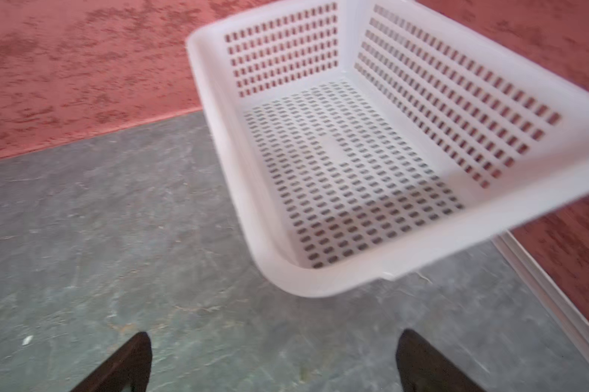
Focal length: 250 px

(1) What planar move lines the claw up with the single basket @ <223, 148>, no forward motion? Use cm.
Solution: left: 3.5cm; up: 3.5cm
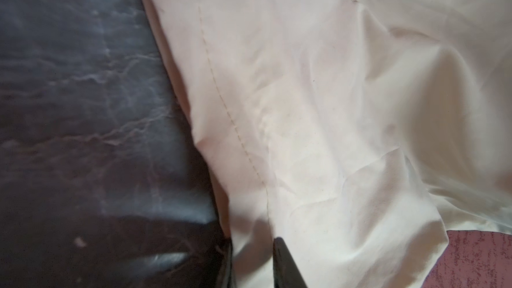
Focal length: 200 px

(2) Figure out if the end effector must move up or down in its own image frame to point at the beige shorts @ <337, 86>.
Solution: up
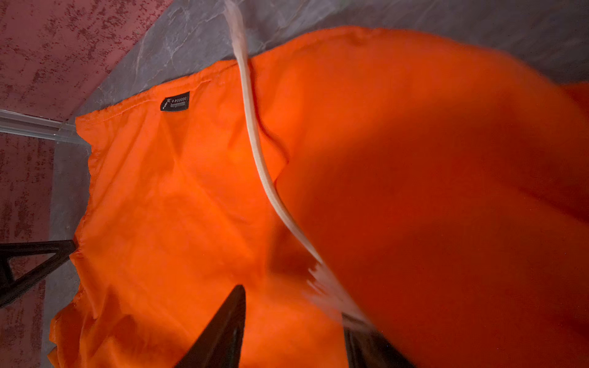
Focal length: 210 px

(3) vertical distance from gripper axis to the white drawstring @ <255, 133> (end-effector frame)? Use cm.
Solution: up: 5.6cm
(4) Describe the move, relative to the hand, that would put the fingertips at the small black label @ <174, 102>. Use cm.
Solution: left: 10.0cm; up: 6.2cm; forward: 12.9cm
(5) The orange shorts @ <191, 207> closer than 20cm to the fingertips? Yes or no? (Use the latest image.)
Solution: yes
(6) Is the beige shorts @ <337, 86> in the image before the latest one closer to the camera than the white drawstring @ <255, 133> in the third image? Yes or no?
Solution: no
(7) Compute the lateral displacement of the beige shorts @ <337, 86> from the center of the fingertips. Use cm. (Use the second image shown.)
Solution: right: 6.8cm
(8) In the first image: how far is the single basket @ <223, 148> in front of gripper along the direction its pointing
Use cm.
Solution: about 13.3cm
